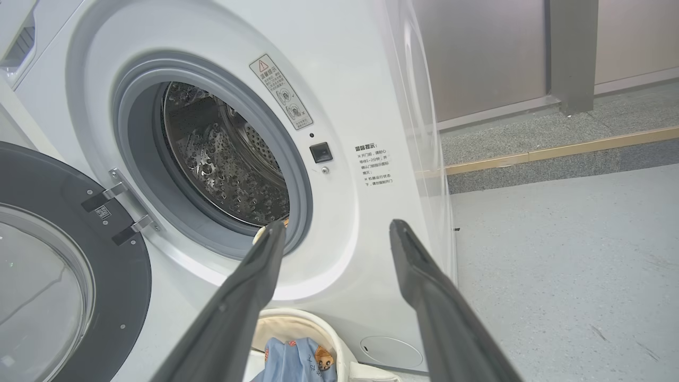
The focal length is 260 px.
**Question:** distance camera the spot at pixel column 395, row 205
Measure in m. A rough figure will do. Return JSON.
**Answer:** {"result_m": 0.29}

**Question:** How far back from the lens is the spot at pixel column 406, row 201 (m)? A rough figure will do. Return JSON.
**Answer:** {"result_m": 0.28}

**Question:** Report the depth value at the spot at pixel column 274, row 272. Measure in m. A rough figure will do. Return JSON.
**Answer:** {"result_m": 0.09}

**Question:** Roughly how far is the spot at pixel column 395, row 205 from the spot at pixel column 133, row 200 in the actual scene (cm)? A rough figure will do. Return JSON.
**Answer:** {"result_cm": 47}

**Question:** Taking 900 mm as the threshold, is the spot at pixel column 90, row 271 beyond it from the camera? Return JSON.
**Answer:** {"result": false}

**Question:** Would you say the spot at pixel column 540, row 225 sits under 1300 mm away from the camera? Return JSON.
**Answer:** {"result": true}

